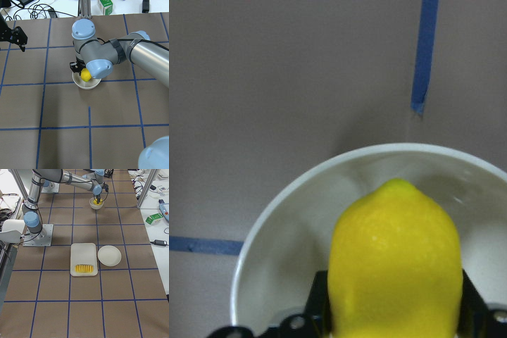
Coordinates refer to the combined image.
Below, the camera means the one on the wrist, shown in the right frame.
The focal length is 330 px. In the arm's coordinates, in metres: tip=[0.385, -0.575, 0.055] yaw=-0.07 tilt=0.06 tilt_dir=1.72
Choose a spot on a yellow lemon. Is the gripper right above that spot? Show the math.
Yellow lemon: pixel (396, 268)
Going straight down, the gripper lands at: (389, 287)
Offset right in the image ≈ 0.001 m
Offset up in the image ≈ 0.023 m
Image right, in the arm's axes = (cos(yaw), sin(yaw)) = (cos(-0.07), sin(-0.07)) = (0.998, -0.070)
Image up, in the arm's axes = (-sin(yaw), cos(yaw)) = (0.070, 0.998)
Move = offset right × image right + offset up × image up = 0.001 × (0.998, -0.070) + 0.023 × (0.070, 0.998) = (0.003, 0.023) m
Goal = tip + move = (0.385, -0.575) + (0.003, 0.023) = (0.388, -0.552) m
Length of the move = √(0.003² + 0.023²) = 0.023 m
Lined up (within 0.02 m)? 0.023 ≥ 0.02, so no
